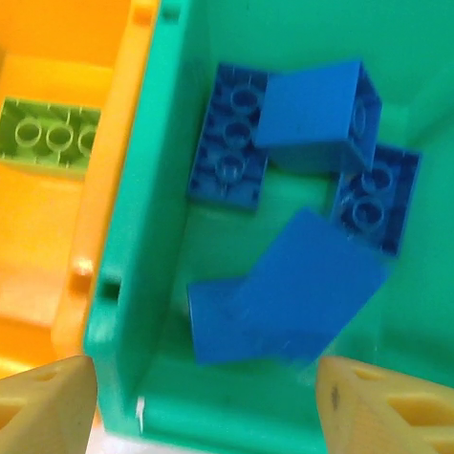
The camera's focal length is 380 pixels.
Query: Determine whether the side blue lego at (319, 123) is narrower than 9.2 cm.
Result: Yes
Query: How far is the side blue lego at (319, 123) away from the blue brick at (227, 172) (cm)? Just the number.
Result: 4.5
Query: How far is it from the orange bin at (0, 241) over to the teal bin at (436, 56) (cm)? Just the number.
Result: 21.5
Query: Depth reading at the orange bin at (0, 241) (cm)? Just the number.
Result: 19.3
